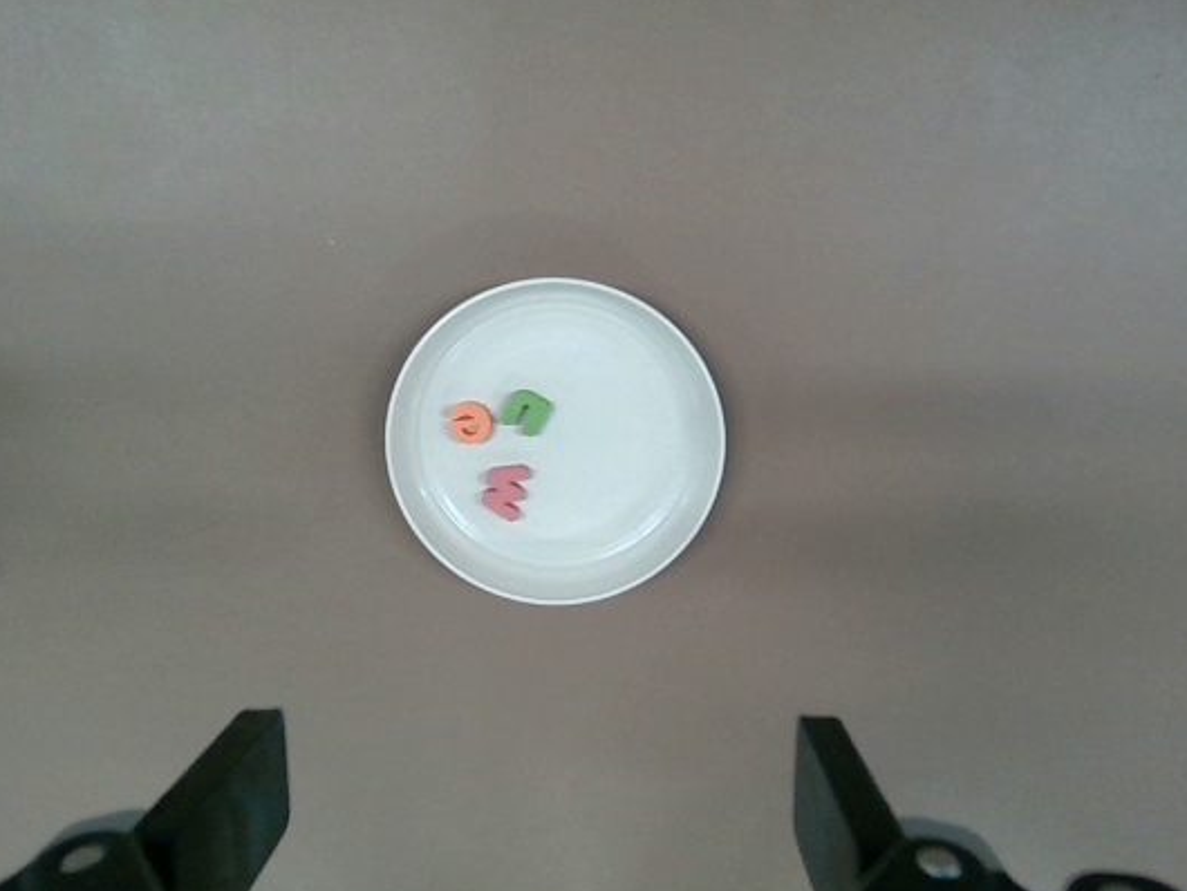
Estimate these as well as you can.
- object width the plate at <612, 489>: 8 inches
- lens-to-plate at <612, 489> distance: 21 inches
